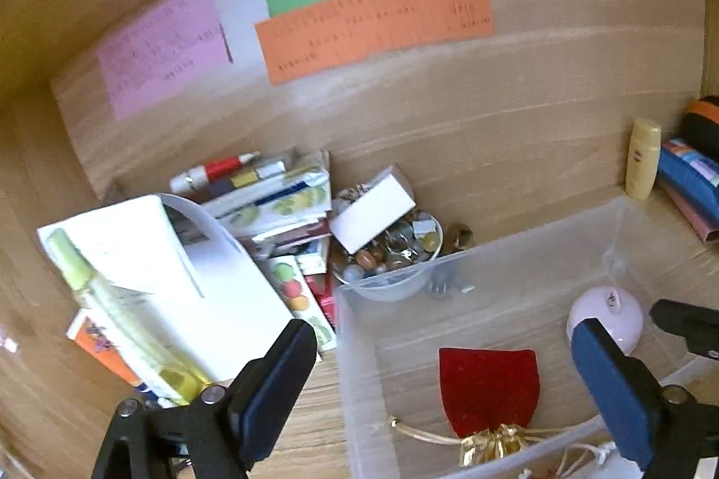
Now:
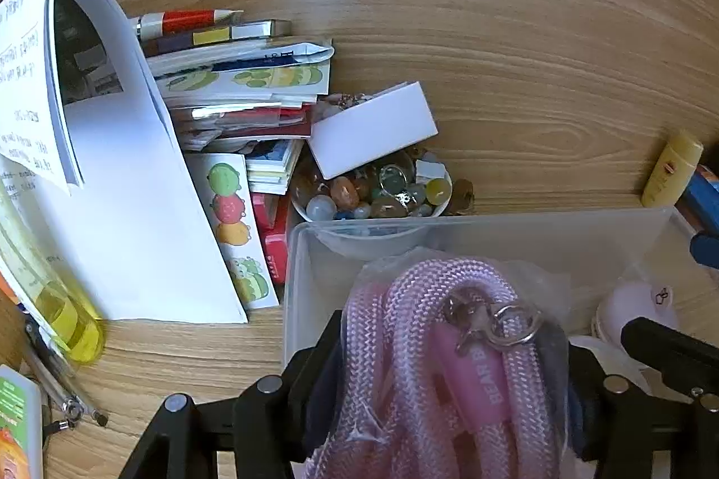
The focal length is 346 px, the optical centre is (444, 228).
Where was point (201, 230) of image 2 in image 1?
[276, 306]
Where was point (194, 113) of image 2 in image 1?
[253, 239]
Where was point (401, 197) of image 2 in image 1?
[405, 253]
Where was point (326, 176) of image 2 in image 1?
[351, 252]
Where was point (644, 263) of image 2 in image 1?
[617, 249]
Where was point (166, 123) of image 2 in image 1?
[241, 251]
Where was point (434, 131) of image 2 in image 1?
[413, 204]
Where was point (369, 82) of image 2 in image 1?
[364, 173]
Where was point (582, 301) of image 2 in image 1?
[568, 294]
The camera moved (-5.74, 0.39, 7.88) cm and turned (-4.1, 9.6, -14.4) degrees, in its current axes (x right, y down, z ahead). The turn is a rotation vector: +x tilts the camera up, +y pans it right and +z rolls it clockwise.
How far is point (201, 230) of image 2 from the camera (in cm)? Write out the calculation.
Same point in image 1: (276, 306)
Lens distortion: too large to triangulate
Depth by eye ≈ 13.7 cm
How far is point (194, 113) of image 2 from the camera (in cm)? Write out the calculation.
Same point in image 1: (253, 239)
Lens distortion: too large to triangulate
Depth by eye ≈ 11.2 cm
